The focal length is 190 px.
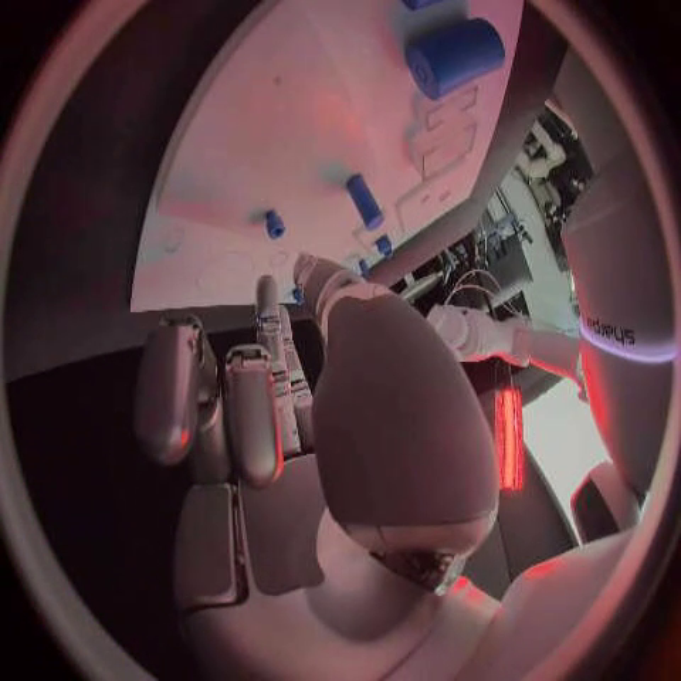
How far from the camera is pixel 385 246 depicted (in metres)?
0.273

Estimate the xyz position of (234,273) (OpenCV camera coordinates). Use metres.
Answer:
(-0.111, -0.058, 0.188)

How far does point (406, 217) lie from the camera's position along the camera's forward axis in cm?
26.4

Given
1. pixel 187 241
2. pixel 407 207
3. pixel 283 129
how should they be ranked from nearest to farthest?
pixel 283 129 → pixel 187 241 → pixel 407 207

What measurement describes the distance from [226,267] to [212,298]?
50 mm

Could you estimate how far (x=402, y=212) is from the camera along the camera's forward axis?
242 mm

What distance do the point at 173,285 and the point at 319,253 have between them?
17.6 cm

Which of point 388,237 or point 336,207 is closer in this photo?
point 336,207

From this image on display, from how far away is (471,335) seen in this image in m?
0.389

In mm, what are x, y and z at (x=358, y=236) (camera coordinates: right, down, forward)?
(31, -115, 252)

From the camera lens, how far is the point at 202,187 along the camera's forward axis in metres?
0.084

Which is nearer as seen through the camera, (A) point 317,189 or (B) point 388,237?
(A) point 317,189

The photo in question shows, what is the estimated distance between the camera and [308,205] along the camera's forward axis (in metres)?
0.151

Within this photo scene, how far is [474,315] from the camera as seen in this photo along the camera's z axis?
1.307 feet

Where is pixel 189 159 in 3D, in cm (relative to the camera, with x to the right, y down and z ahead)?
(-7.6, -7.5, 6.5)

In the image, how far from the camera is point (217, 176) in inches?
3.31

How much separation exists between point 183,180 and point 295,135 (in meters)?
0.069

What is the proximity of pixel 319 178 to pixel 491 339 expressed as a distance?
506mm

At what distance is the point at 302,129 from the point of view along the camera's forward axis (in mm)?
89

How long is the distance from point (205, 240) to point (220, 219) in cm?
2.8

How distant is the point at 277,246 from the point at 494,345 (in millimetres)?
532

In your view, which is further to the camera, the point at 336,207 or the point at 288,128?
the point at 336,207

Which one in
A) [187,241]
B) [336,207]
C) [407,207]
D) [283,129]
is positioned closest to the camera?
[283,129]
